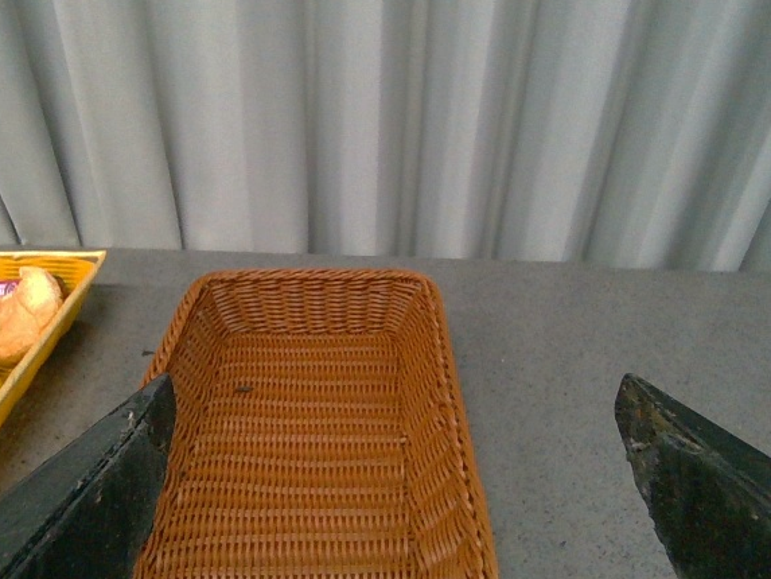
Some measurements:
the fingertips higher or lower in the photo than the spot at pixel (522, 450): higher
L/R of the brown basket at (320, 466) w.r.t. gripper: left
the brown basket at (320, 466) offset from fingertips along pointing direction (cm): 20.1
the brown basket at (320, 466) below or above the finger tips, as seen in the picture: below
